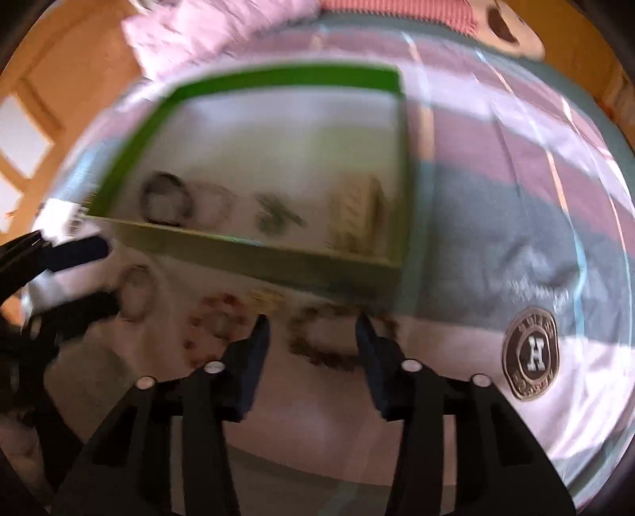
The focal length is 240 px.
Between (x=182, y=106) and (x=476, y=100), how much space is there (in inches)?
16.75

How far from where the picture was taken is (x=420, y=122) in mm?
235

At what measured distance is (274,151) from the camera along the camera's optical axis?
0.24 metres

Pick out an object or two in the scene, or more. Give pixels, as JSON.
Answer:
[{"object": "pale oval ring", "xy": [137, 292]}, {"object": "round logo badge", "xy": [532, 353]}, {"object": "brown beaded bracelet", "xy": [318, 345]}]

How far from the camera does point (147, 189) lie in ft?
0.69

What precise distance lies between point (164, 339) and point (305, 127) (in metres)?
0.26

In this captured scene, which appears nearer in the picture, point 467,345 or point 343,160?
point 467,345

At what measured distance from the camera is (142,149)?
8.30 inches

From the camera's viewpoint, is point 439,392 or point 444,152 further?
point 444,152

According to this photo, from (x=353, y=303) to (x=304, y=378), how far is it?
64 mm

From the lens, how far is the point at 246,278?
18.9cm

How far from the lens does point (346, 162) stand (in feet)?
0.72

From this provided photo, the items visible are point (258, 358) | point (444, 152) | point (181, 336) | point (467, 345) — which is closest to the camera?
point (258, 358)

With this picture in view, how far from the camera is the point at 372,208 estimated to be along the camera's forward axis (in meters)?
0.13

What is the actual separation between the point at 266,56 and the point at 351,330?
0.52 meters

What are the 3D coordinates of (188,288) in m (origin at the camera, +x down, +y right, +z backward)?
(0.025, -0.108, -0.191)

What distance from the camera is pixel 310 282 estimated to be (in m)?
0.16

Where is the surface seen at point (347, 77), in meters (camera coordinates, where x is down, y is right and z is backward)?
(-0.182, 0.035, -0.195)
